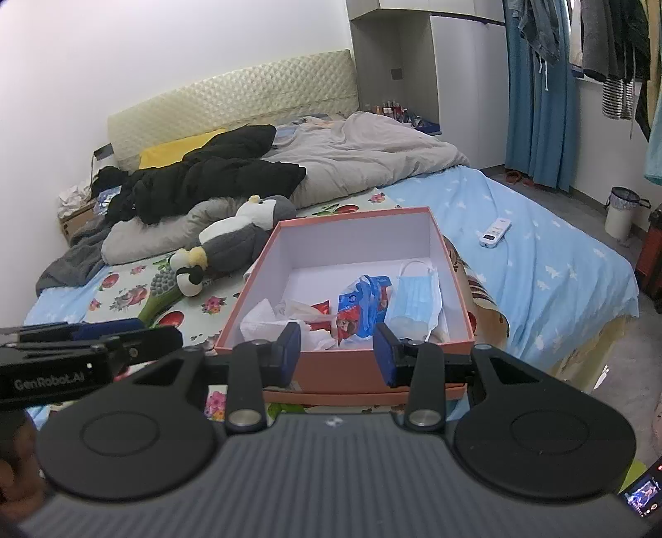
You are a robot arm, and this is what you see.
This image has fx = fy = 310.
lens-to-white remote at (494, 233) distance ... 0.64m
the spot at (471, 289) camera depth ... 0.39m
the spot at (566, 430) / the white remote at (494, 233) distance ... 0.68m
depth at the spot at (103, 189) ... 1.57m
the spot at (566, 430) observed depth ... 0.05m
the spot at (205, 45) z distance from camera ... 1.60m
the spot at (459, 96) depth estimate ... 1.79m
